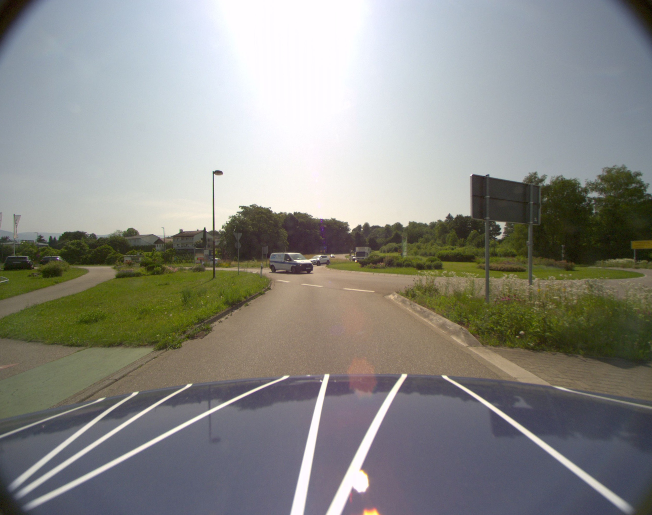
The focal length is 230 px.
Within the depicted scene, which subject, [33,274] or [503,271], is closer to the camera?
[503,271]

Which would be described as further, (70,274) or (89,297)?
(70,274)

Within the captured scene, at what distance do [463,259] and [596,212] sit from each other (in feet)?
114

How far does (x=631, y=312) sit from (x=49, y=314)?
1673cm

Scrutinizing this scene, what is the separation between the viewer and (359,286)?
12.2m

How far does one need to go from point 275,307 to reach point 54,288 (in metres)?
16.7

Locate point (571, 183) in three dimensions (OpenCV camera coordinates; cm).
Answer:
(4595, -1431, 4312)

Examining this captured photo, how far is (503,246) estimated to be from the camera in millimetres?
63317

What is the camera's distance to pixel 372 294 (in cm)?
996

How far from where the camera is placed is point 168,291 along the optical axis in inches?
519

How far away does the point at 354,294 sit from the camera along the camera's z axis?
984 centimetres

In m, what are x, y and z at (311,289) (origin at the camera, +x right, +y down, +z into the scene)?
(-0.80, 1.48, 11.44)

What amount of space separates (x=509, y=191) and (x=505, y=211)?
0.52 metres

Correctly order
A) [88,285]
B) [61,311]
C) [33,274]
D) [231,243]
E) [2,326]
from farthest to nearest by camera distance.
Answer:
1. [231,243]
2. [33,274]
3. [88,285]
4. [61,311]
5. [2,326]

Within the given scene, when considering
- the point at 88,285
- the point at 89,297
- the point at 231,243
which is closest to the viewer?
the point at 89,297

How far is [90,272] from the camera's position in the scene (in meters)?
25.8

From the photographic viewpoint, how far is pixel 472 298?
6947 millimetres

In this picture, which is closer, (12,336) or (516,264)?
(12,336)

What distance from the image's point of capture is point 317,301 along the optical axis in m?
8.68

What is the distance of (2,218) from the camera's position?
107ft

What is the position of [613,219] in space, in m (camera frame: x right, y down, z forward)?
(52.94, -7.49, 42.31)

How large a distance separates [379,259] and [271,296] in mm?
16731

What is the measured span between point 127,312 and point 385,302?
8625mm
